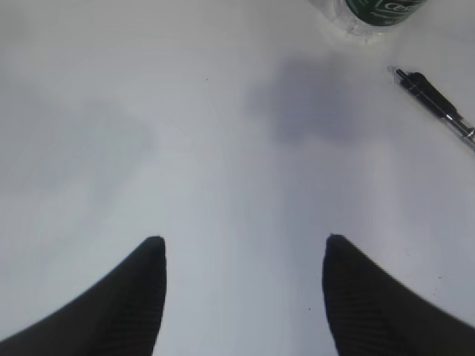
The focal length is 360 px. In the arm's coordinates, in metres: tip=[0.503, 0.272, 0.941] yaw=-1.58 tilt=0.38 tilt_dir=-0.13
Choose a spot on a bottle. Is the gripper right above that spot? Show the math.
Bottle: pixel (361, 18)
Going straight down, the gripper lands at: (231, 209)
Gap right in the image ≈ 0.096 m
Gap up in the image ≈ 0.146 m
Image right, in the arm's axes = (cos(yaw), sin(yaw)) = (cos(-1.58), sin(-1.58)) = (-0.009, -1.000)
Image up, in the arm's axes = (-sin(yaw), cos(yaw)) = (1.000, -0.009)
Move = gap right × image right + gap up × image up = 0.096 × (-0.009, -1.000) + 0.146 × (1.000, -0.009) = (0.145, -0.097) m
Goal = tip + move = (0.503, 0.272) + (0.145, -0.097) = (0.648, 0.175) m
Length of the move = √(0.145² + (-0.097)²) = 0.174 m
Lined up (within 0.02 m)? 0.174 ≥ 0.02, so no
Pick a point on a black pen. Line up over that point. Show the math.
Black pen: pixel (414, 83)
Going straight down, the gripper lands at: (231, 209)
Gap right in the image ≈ 0.142 m
Gap up in the image ≈ 0.100 m
Image right, in the arm's axes = (cos(yaw), sin(yaw)) = (cos(-1.58), sin(-1.58)) = (-0.009, -1.000)
Image up, in the arm's axes = (-sin(yaw), cos(yaw)) = (1.000, -0.009)
Move = gap right × image right + gap up × image up = 0.142 × (-0.009, -1.000) + 0.100 × (1.000, -0.009) = (0.099, -0.143) m
Goal = tip + move = (0.503, 0.272) + (0.099, -0.143) = (0.602, 0.129) m
Length of the move = √(0.099² + (-0.143)²) = 0.174 m
Lined up before the move (within 0.02 m)? 0.174 ≥ 0.02, so no
